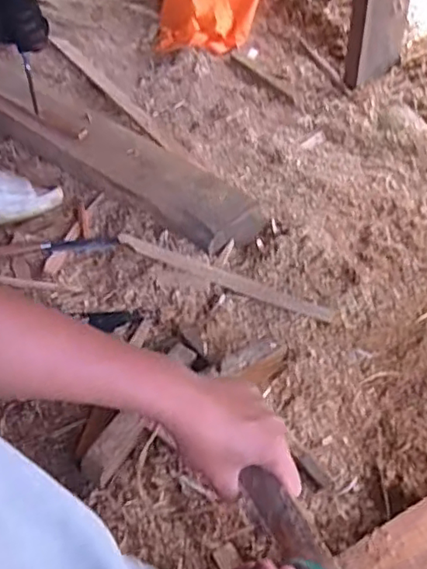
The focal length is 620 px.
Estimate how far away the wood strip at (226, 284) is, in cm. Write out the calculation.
Edge pixels: (117, 238), (333, 319)
True size ≈ 34.5 cm
Size in pixels = √((333 - 117)² + (319 - 238)²) = 231 px
Depth = focal length · true size / size in pixels = 620 · 34.5 / 231 = 92.6 cm
